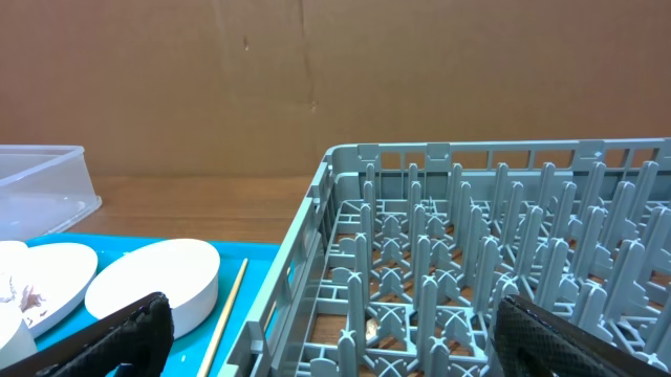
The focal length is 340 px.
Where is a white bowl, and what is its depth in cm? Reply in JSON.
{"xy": [171, 267], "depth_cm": 36.8}
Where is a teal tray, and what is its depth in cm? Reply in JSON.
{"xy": [110, 246], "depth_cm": 46.4}
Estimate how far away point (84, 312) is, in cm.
35.9
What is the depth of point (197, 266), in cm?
36.1
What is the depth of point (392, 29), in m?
0.519
